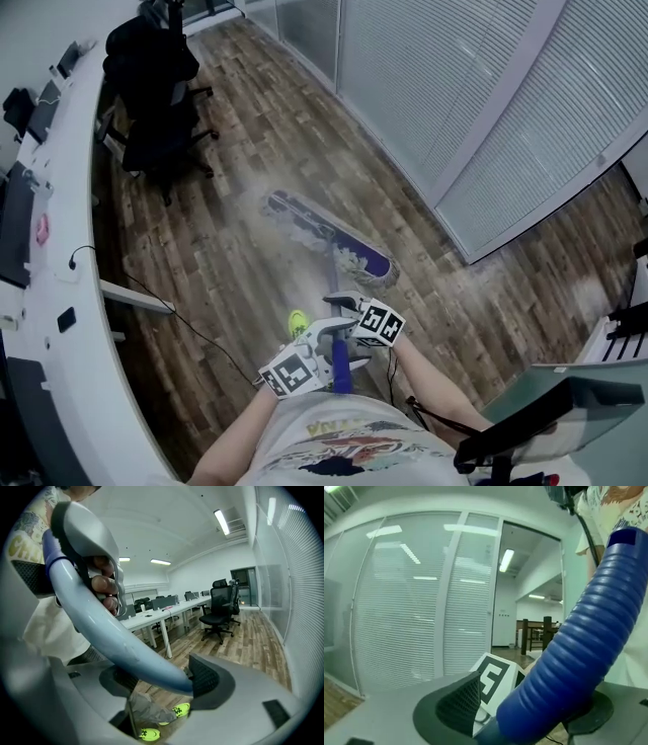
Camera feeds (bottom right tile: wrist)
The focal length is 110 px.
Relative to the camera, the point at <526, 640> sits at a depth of 3.69 meters.
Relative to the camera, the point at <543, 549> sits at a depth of 2.63 meters.
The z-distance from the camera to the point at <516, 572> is 4.83 meters.
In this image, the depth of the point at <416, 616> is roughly 1.06 meters.
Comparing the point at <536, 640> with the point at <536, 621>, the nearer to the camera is the point at <536, 640>.
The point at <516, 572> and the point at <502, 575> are 0.74 meters apart.
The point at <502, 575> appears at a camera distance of 5.26 meters.
